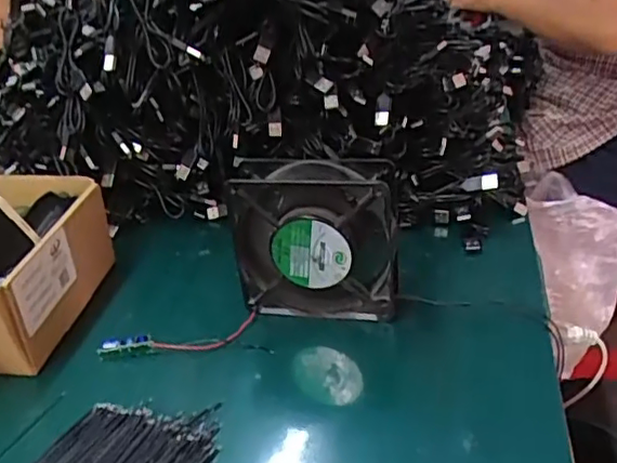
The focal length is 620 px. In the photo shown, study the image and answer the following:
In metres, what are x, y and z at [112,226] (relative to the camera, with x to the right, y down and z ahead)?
(-0.197, -0.005, 0.628)

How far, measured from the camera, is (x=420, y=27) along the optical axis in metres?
0.576

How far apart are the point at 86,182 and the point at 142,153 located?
8.7 centimetres

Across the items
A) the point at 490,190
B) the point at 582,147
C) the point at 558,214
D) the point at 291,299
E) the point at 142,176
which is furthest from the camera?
the point at 582,147

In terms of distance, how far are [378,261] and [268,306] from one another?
127 mm

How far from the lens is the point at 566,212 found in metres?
0.801

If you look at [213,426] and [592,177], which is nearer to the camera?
[213,426]

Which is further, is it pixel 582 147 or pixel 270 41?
pixel 582 147

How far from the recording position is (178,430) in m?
0.400

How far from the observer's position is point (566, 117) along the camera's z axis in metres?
1.004

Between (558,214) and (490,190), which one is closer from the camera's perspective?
(490,190)

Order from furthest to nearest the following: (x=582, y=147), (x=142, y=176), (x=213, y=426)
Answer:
(x=582, y=147) > (x=142, y=176) > (x=213, y=426)

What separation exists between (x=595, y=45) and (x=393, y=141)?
0.659m

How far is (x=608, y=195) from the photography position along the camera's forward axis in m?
1.036

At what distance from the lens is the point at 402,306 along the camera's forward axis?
0.470 m

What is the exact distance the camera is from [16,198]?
22.12 inches

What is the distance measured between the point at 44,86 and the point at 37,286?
22.5cm

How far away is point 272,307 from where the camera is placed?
49.9 centimetres

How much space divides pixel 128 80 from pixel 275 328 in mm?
262

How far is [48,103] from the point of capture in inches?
23.96

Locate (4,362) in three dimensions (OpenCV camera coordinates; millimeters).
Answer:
(-222, 96, 459)

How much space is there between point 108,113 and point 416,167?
30.6 centimetres

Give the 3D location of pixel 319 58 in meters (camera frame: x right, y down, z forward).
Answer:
(0.010, -0.146, 0.529)
